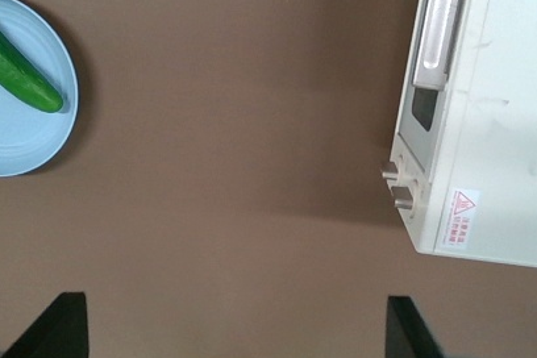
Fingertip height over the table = 18 in.
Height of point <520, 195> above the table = 8 in.
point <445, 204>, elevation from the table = 8 in.
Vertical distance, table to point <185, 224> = 0 in.
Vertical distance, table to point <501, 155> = 8 in.
